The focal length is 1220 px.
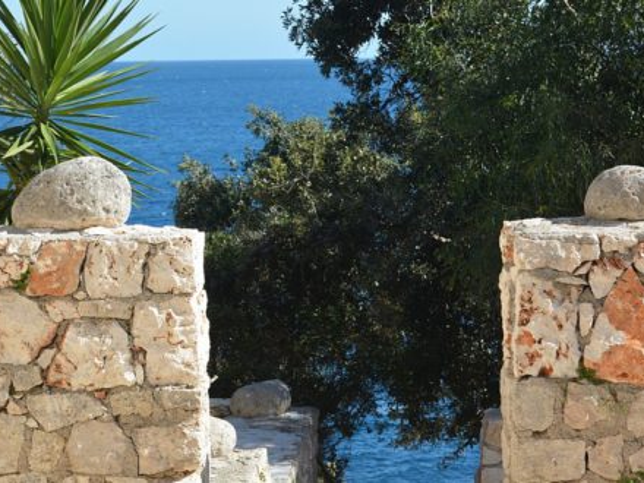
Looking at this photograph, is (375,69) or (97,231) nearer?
(97,231)

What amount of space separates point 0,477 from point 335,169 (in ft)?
27.9

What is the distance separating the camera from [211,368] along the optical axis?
505 inches

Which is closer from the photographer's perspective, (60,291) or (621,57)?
(60,291)

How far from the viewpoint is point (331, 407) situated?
1281 cm

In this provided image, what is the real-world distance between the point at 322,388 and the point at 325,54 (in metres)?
4.26

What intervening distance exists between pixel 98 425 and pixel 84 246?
2.72 ft

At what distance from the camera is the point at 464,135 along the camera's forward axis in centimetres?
1084

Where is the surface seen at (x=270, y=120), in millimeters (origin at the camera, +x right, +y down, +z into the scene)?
(-657, -1528, 15405)

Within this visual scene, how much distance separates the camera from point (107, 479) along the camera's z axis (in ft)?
18.6

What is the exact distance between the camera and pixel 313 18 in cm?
1469

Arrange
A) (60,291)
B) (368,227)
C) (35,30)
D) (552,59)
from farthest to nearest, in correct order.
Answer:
(368,227) > (552,59) > (35,30) > (60,291)

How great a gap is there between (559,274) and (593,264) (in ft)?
0.52

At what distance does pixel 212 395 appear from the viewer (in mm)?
12684

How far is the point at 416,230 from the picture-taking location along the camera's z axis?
41.5ft

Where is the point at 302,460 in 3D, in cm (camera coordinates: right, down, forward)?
(-16, 181, 1004)

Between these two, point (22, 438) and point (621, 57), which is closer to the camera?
point (22, 438)

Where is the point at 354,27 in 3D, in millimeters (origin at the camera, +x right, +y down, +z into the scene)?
(393, -2560, 14503)

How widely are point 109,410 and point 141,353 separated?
0.31 metres

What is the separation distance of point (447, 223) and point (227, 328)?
258 centimetres

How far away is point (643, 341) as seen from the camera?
5456mm

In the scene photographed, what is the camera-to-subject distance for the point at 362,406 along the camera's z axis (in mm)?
12954

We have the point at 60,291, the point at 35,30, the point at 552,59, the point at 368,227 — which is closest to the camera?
the point at 60,291
